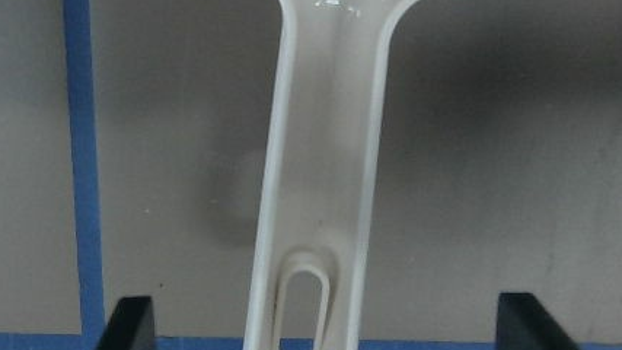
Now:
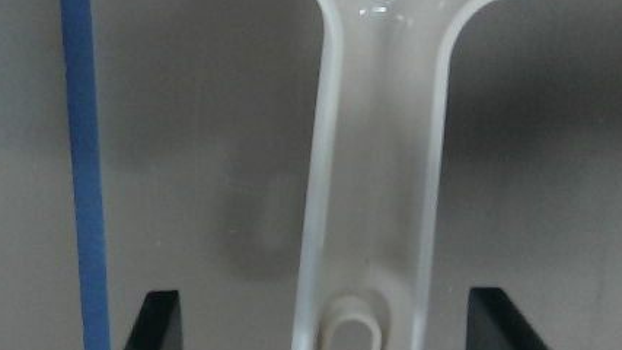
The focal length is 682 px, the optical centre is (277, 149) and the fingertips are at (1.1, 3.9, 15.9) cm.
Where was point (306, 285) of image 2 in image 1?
[263, 239]
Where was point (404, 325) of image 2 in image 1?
[348, 276]
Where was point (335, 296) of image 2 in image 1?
[290, 251]
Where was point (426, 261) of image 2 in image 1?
[365, 218]
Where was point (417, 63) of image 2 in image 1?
[361, 49]
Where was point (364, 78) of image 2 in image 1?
[317, 62]
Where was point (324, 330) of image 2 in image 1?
[280, 280]
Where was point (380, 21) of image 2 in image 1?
[334, 12]
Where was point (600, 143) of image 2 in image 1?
[549, 126]
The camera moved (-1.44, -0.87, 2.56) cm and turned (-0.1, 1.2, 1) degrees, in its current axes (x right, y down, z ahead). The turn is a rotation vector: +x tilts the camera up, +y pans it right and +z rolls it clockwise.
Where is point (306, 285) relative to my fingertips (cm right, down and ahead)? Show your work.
Match in image 1: (263, 239)
Lens distortion: small
Corrected for the turn = (263, 239) rotated by (0.1, -1.2, -1) degrees = (250, 238)
Disparity in x = 250 - 306 = -56 px
Pixels from centre = 250 - 277 = -27 px
Depth = (focal length * move right - pixels from centre * move ahead) / disparity = (682 * (-1.44) - (-27) * 2.56) / (-56) = (-982.08 - (-69.12)) / (-56) = -912.96 / (-56) = 16.3 cm
Right of the camera = (x - centre x) * depth / focal length = (306 - 277) * 16.3 / 682 = 0.7 cm
Down from the camera = (y - centre y) * depth / focal length = (285 - 149) * 16.3 / 682 = 3.3 cm
Offset = (right, down, depth) - fingertips = (0.7, 3.3, 16.3) - (1.1, 3.9, 15.9) = (-0.4, -0.6, 0.4) cm
Between the fingers? yes
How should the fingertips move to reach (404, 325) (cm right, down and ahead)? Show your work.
Match in image 1: (348, 276)
Lens distortion: small
Corrected for the turn = (348, 276) rotated by (0.1, -1.2, -1) degrees = (336, 273)
Disparity in x = 336 - 404 = -68 px
Pixels from centre = 336 - 277 = 59 px
Depth = (focal length * move right - pixels from centre * move ahead) / disparity = (682 * (-1.44) - 59 * 2.56) / (-68) = (-982.08 - 151.04) / (-68) = -1133.12 / (-68) = 16.7 cm
Right of the camera = (x - centre x) * depth / focal length = (404 - 277) * 16.7 / 682 = 3.1 cm
Down from the camera = (y - centre y) * depth / focal length = (325 - 149) * 16.7 / 682 = 4.3 cm
Offset = (right, down, depth) - fingertips = (3.1, 4.3, 16.7) - (1.1, 3.9, 15.9) = (2.0, 0.4, 0.8) cm
Between the fingers? maybe
